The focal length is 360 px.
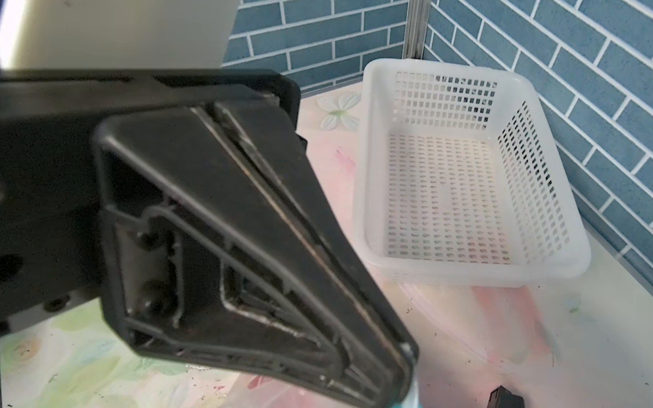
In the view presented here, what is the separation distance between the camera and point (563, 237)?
38.7 cm

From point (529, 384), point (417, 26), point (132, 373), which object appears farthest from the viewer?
point (417, 26)

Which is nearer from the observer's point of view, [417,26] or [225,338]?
[225,338]

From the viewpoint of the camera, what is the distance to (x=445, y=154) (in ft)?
1.938

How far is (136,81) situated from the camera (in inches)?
4.09

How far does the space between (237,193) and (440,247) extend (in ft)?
1.457

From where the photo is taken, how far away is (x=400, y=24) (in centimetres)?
74.0

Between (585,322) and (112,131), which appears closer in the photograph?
(112,131)

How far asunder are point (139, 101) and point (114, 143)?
15 mm

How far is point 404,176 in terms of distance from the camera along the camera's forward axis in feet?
1.855

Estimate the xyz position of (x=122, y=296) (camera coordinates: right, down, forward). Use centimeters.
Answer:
(-4.9, 2.2, 10.2)

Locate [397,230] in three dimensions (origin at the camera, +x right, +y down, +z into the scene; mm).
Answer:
(105, 36, 507)

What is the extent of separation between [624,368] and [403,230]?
1.062 feet

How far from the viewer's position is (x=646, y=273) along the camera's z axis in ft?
1.489

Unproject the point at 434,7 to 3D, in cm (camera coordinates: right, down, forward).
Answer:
(21.6, -35.9, 70.0)

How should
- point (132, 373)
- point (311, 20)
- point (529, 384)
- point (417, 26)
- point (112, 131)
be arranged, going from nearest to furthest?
1. point (112, 131)
2. point (529, 384)
3. point (132, 373)
4. point (311, 20)
5. point (417, 26)

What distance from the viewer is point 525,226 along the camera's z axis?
0.468 m

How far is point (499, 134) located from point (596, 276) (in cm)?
26.4

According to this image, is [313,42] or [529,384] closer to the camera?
[529,384]

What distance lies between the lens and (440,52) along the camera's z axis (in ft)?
2.351

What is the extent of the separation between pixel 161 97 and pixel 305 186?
3.9 centimetres

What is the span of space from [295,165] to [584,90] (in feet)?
1.802

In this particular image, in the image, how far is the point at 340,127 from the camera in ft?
2.090
